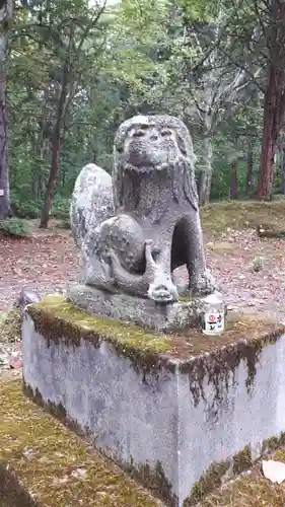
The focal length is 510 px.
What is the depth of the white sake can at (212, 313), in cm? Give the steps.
Endpoints: (214, 293), (214, 334)
Real size: about 18.1 cm
Size in the image = 334 - 293 = 41 px
Depth = focal length * real size / size in the image = 510 * 18.1 / 41 = 225.1 cm
